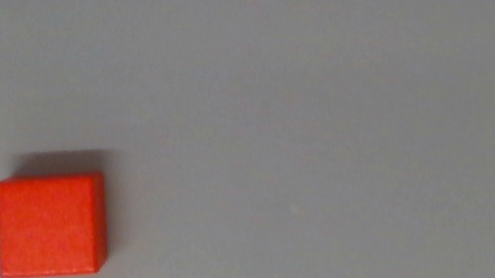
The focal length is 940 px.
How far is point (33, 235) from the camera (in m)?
0.430
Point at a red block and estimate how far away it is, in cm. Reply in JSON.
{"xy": [51, 218], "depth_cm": 43.0}
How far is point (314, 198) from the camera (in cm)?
44.9
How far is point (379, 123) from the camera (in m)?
0.448
